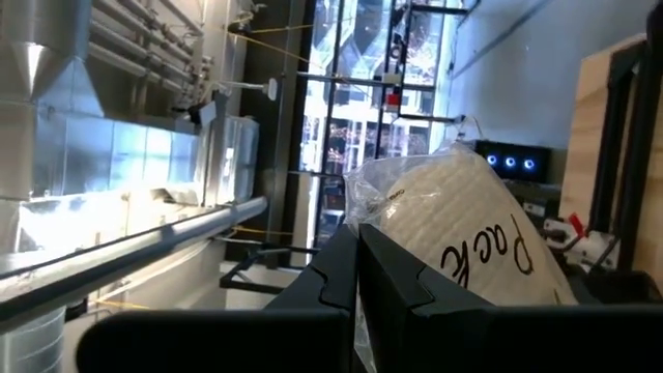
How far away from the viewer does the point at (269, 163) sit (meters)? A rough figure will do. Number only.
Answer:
4.6
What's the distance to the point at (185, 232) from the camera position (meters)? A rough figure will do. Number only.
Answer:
2.3
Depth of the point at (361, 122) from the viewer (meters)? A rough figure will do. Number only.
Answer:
4.5
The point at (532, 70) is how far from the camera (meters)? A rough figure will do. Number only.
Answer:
2.4
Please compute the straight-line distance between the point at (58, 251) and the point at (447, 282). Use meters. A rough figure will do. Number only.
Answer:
2.3
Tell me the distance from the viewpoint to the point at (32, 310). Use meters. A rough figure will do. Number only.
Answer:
1.2
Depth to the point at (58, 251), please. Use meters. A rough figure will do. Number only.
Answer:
1.8
